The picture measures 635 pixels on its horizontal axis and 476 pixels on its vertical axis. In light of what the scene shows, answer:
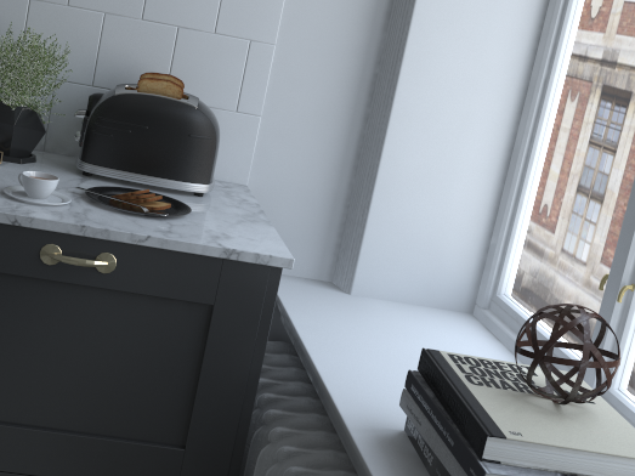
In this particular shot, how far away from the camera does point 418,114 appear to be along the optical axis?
2.45 m

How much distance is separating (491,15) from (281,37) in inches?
18.5

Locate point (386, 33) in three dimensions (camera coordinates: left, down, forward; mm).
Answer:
(-158, -471, 2480)

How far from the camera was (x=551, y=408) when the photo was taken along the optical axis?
5.27 feet

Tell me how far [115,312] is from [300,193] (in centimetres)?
76

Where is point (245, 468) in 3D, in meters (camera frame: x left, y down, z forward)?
(0.14, 0.43, 2.06)

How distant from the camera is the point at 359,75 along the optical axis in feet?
8.18

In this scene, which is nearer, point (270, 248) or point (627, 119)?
point (270, 248)

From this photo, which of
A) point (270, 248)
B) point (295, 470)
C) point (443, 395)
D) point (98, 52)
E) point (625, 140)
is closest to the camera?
point (443, 395)

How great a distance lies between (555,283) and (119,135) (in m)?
0.95

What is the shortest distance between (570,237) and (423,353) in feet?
2.15

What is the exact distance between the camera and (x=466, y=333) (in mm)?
2430

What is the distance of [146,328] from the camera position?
191cm

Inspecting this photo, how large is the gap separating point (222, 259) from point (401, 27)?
2.68ft

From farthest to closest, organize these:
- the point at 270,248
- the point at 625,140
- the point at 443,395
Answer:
the point at 625,140 → the point at 270,248 → the point at 443,395

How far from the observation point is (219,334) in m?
1.93

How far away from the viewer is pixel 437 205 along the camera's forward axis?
2.52 meters

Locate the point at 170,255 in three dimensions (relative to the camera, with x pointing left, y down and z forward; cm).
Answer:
(26, 3, 188)

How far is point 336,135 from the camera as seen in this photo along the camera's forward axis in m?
2.52

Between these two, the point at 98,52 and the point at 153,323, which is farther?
the point at 98,52

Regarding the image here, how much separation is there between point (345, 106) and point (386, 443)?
101cm

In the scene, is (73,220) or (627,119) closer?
(73,220)

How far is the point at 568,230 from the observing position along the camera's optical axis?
228 cm
